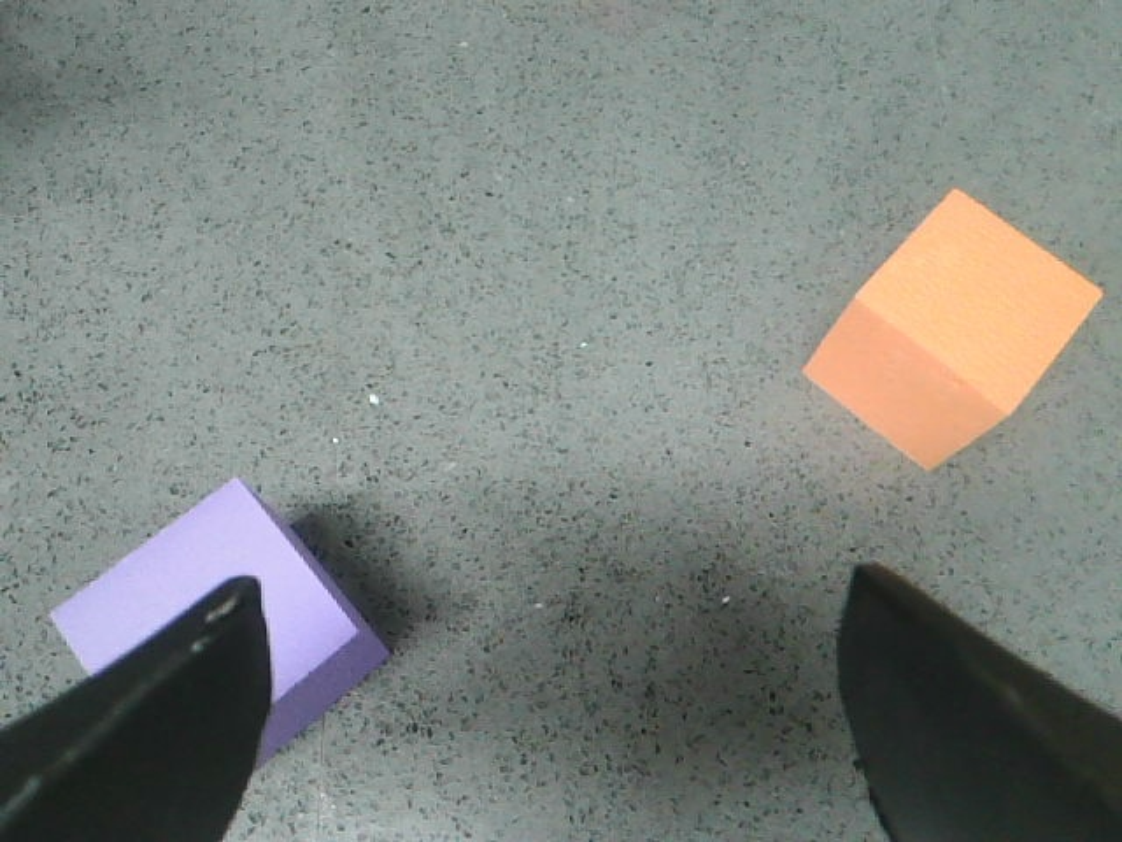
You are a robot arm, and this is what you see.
Operator: Which one is more in the foreground, the orange cube at column 940, row 346 or the light purple cube at column 325, row 648?
(A) the orange cube (B) the light purple cube
Robot: (B) the light purple cube
Operator: How wide does the hand have to open to take the orange cube at column 940, row 346?
(A) 6cm (B) 21cm (C) 11cm (D) 40cm
Robot: (A) 6cm
Operator: What's the physical length of the orange cube at column 940, row 346?
(A) 8cm (B) 6cm
Robot: (A) 8cm
